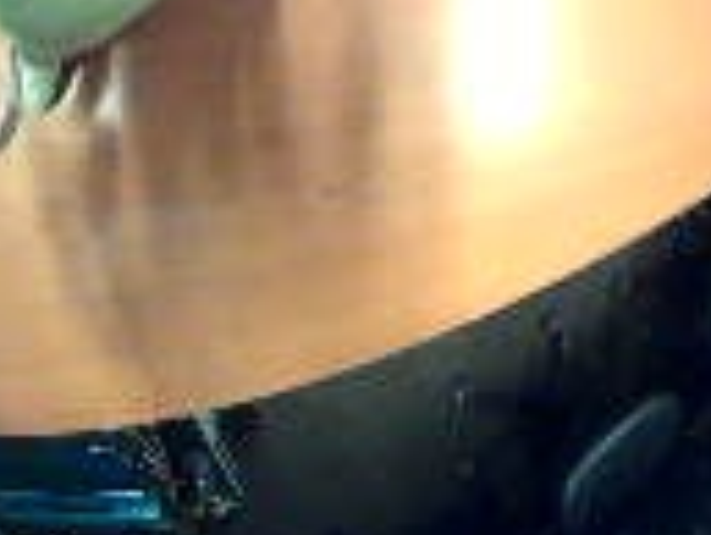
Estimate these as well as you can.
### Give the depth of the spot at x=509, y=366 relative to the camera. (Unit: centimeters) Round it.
148 centimeters

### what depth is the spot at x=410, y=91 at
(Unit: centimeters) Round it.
23 centimeters

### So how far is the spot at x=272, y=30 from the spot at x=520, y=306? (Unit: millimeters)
1357 millimeters

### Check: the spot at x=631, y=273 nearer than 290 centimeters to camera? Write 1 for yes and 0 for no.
1

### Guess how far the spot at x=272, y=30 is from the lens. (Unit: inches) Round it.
8 inches

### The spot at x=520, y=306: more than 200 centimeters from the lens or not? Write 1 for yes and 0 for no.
0

